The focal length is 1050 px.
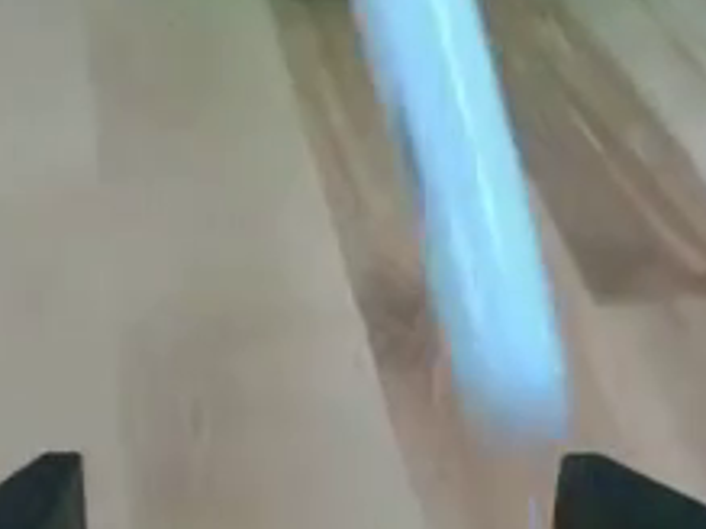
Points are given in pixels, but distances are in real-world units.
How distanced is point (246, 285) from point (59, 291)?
1.34 inches

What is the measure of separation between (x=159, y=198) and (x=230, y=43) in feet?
0.181

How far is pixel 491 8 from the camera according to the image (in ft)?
0.867

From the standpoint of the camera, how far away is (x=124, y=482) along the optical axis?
6.26 inches

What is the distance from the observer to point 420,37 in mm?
103

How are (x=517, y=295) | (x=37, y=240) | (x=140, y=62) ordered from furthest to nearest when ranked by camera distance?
1. (x=140, y=62)
2. (x=37, y=240)
3. (x=517, y=295)

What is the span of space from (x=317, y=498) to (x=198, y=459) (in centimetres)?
2.0

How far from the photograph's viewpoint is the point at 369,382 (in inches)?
7.03

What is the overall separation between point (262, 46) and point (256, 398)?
0.101 meters

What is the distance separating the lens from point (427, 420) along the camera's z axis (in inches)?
6.87

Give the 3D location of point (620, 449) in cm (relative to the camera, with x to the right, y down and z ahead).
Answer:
(4.3, 3.0, 17.5)

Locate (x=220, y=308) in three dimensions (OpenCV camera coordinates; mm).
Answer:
(-24, 8, 187)

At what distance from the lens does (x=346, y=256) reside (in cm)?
19.9

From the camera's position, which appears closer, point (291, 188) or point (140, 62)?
point (291, 188)

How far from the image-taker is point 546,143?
0.229 m

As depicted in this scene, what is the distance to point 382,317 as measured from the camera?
19.0 centimetres

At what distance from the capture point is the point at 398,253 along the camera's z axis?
20.1 centimetres

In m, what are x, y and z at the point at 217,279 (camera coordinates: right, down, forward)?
(-0.026, 0.003, 0.192)

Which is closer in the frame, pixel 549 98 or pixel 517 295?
pixel 517 295

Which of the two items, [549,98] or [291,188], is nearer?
[291,188]

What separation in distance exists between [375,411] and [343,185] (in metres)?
0.056

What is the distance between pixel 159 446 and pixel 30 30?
12.3 centimetres

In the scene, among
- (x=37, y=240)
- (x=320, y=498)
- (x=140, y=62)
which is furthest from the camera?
(x=140, y=62)
